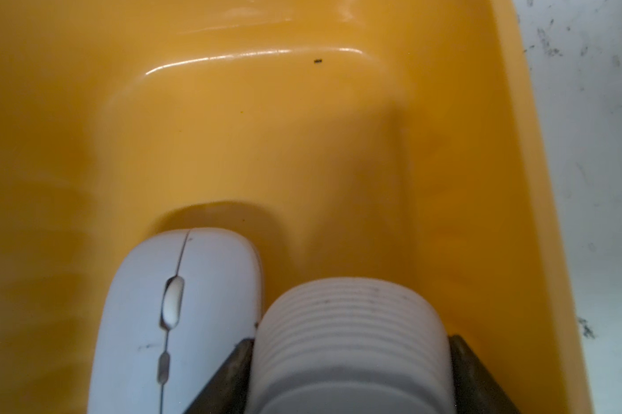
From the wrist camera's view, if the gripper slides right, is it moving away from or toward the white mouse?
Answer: away from
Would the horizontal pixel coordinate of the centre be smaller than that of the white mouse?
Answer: no
